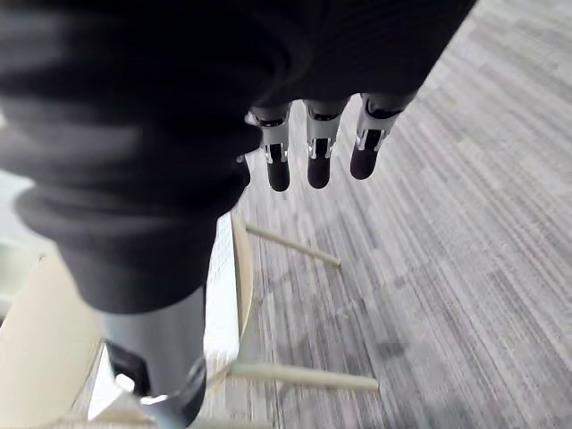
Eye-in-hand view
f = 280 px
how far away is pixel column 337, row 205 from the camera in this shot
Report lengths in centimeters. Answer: 96.0 cm
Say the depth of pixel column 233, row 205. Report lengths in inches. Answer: 2.6 in
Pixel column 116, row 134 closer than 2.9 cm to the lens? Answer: no
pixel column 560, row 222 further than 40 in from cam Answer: no
